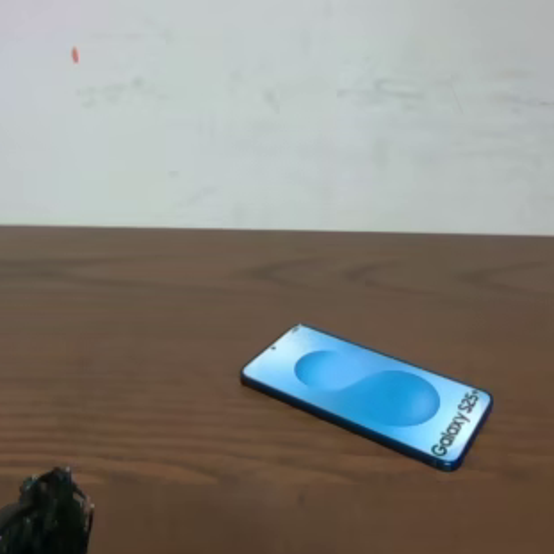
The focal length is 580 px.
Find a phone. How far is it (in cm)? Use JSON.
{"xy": [410, 408], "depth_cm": 37.0}
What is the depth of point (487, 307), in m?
0.497
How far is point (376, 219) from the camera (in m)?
0.620
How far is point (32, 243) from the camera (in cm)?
56.2
